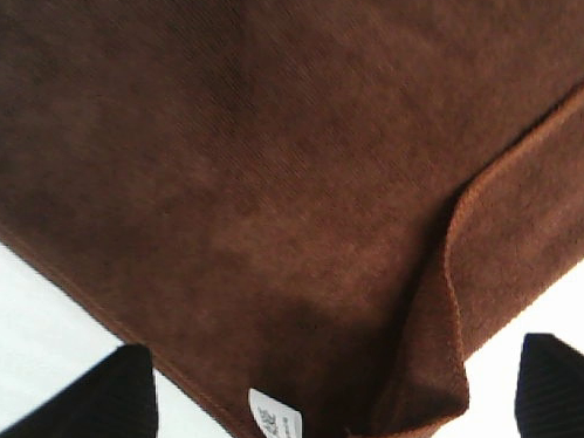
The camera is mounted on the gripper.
Give the sideways, vertical and forward/back distances from the fingertips to the small white tag @ (281, 436).
[A] left 1.7 cm, down 7.0 cm and forward 6.5 cm [B] left 1.7 cm, up 7.0 cm and forward 6.5 cm
[A]
